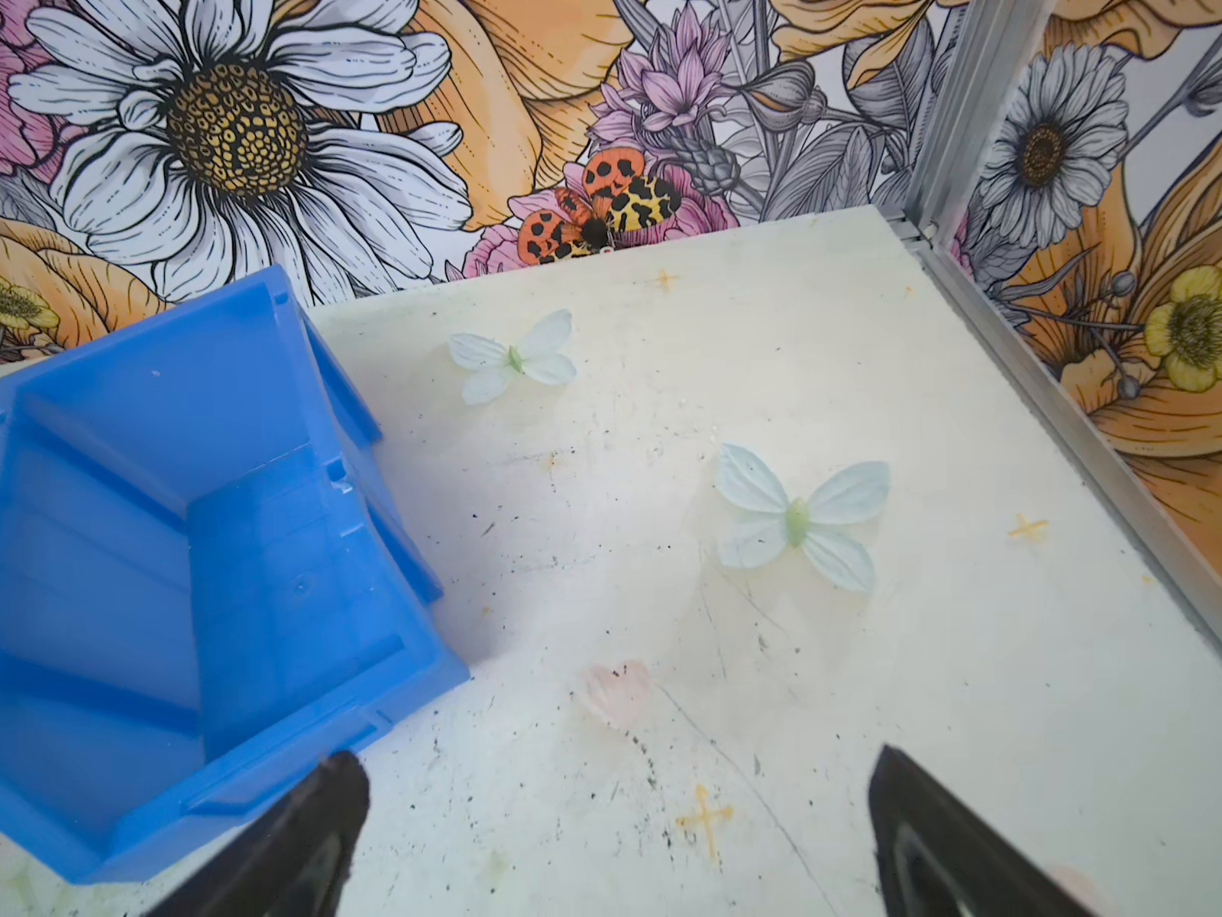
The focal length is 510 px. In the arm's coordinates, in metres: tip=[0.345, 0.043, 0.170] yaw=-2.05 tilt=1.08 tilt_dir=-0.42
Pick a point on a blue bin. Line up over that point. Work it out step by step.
Blue bin: at (188, 632)
Spot straight below the gripper: (654, 827)
Offset right in the picture: about -0.264 m
Offset up in the picture: about 0.093 m
Picture right, in the arm's axes = (cos(yaw), sin(yaw)) = (cos(-2.05), sin(-2.05)) = (-0.461, -0.887)
Picture up, in the arm's axes = (-sin(yaw), cos(yaw)) = (0.887, -0.461)
Move = offset right * picture right + offset up * picture up = -0.264 * (-0.461, -0.887) + 0.093 * (0.887, -0.461) = (0.204, 0.191) m
New position = tip + move = (0.345, 0.043) + (0.204, 0.191) = (0.549, 0.234) m
Length of the move = sqrt(0.204^2 + 0.191^2) = 0.279 m
Lined up before the move (within 0.02 m)? 0.279 >= 0.02, so no
